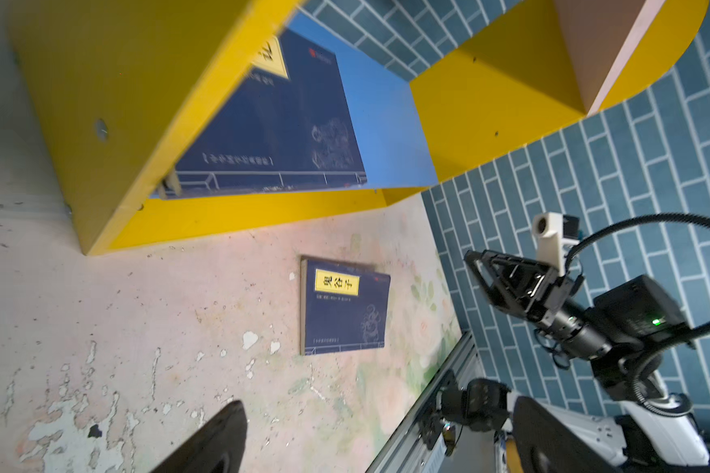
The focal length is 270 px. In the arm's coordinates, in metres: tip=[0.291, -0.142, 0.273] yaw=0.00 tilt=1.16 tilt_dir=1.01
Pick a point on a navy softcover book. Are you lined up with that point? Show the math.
Navy softcover book: at (344, 293)
Going straight down, the gripper lands at: (145, 398)
Offset right in the image ≈ 0.225 m
Offset up in the image ≈ 0.138 m
Image right, in the arm's axes = (cos(yaw), sin(yaw)) = (cos(0.00), sin(0.00)) = (1.000, 0.000)
Image up, in the arm's axes = (-sin(yaw), cos(yaw)) = (0.000, 1.000)
Move = offset right * image right + offset up * image up = 0.225 * (1.000, 0.000) + 0.138 * (0.000, 1.000) = (0.225, 0.138) m
Target = tip + move = (0.291, -0.142) + (0.225, 0.138) = (0.516, -0.004) m
Length of the move = sqrt(0.225^2 + 0.138^2) = 0.264 m
Lined up (within 0.02 m)? 0.264 >= 0.02, so no
